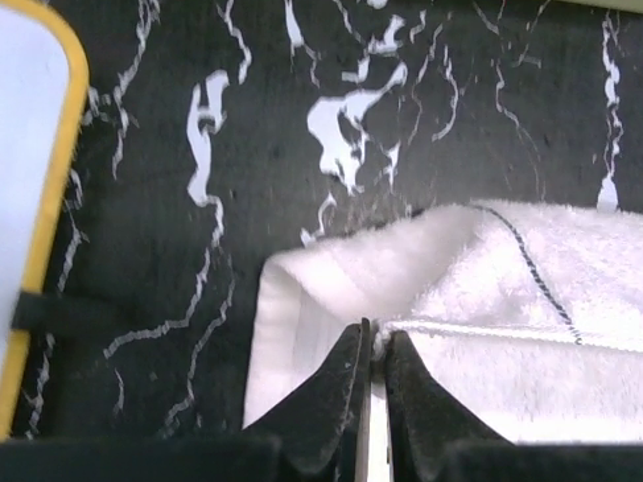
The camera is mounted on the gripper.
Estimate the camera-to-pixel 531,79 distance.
approximately 248 millimeters

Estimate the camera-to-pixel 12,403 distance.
approximately 196 millimeters

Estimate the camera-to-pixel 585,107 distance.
approximately 251 millimeters

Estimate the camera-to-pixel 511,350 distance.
approximately 207 millimeters

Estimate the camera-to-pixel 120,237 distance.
approximately 228 millimeters

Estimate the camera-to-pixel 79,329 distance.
approximately 196 millimeters

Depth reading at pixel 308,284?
approximately 228 millimeters

